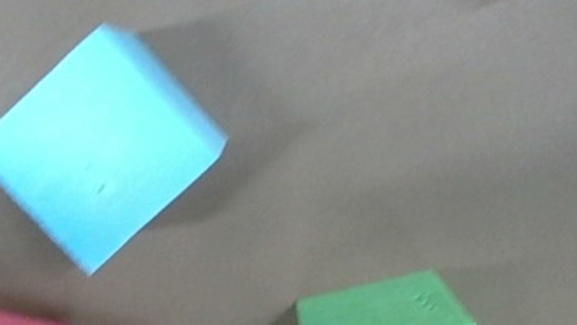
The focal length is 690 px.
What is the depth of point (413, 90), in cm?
28.3
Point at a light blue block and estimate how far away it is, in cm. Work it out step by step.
Location: (106, 140)
Edges: (39, 81), (161, 209)
Size in pixels = √((161 − 39)² + (209 − 81)²) = 177 px
Physical size ≈ 5.8 cm
Distance = focal length × physical size ÷ size in pixels = 690 × 5.8 ÷ 177 = 22.6 cm
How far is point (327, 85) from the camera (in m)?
0.283
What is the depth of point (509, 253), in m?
0.292
